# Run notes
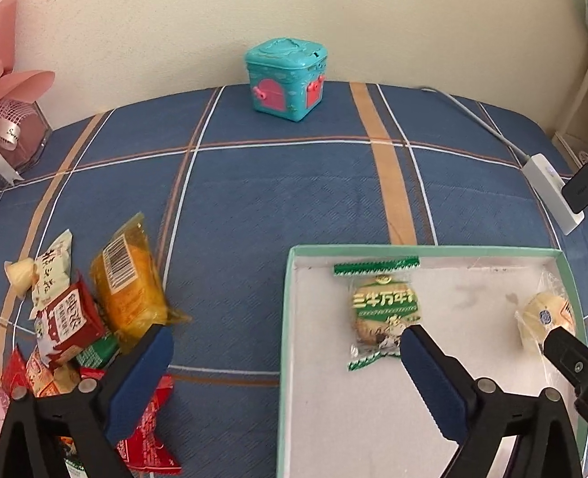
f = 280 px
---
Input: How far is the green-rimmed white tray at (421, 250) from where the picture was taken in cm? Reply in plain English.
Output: About 19.3 centimetres from the camera.
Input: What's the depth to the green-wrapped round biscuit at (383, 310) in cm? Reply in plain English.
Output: I'd say 17.4 centimetres.
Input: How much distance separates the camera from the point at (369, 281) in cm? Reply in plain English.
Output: Roughly 18.6 centimetres from the viewpoint.
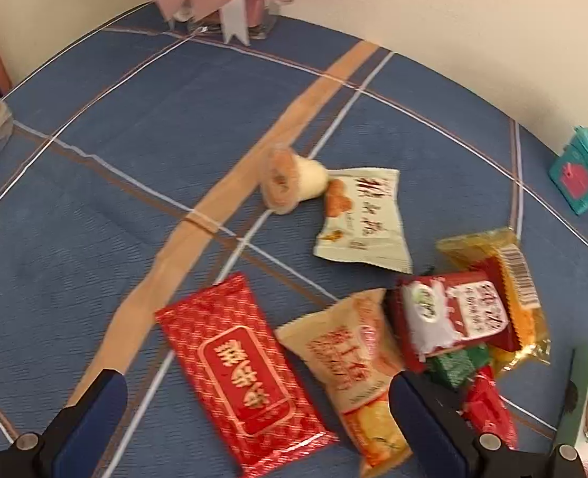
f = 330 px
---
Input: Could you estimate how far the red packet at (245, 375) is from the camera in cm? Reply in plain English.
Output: Depth: 16.4 centimetres.
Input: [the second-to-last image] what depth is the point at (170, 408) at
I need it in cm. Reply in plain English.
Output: That's 15.9 centimetres.
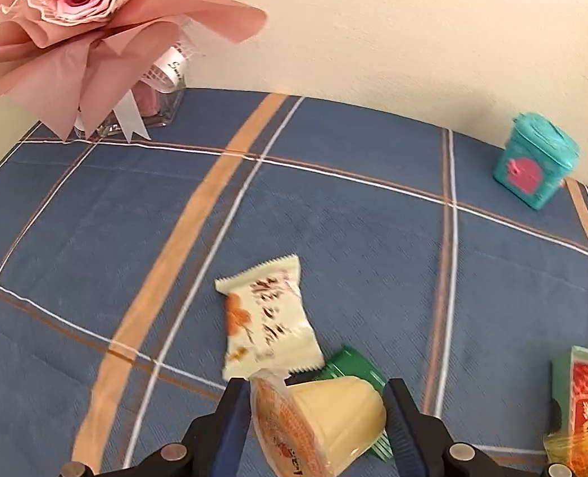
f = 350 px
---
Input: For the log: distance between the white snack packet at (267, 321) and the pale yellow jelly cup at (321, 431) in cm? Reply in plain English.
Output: Estimated: 14.6 centimetres.
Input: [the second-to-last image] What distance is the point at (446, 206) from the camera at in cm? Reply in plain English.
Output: The camera is 25.5 centimetres from the point at (446, 206).
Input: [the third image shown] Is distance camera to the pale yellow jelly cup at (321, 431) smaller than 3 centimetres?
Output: No
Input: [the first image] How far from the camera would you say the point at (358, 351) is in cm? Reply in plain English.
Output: 17.7 centimetres.
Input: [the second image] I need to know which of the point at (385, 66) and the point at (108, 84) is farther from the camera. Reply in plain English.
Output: The point at (385, 66) sits farther back.
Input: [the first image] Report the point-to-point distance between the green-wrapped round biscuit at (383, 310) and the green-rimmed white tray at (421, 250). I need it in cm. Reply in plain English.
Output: The distance is about 5.7 centimetres.
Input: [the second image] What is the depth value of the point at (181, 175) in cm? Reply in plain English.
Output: Looks like 23.7 centimetres.
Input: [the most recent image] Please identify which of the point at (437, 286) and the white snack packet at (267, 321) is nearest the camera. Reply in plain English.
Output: The white snack packet at (267, 321) is closer.
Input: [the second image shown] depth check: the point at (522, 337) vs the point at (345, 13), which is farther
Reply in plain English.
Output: I think the point at (345, 13).
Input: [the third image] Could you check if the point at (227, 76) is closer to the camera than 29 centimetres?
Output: No
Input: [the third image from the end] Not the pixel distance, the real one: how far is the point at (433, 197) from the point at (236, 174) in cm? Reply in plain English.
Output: Looks like 19.7 centimetres.
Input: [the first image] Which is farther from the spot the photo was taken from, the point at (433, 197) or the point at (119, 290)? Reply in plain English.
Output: Looks like the point at (433, 197).
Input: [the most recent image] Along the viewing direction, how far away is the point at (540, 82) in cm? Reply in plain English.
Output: Somewhere near 32.3 centimetres.
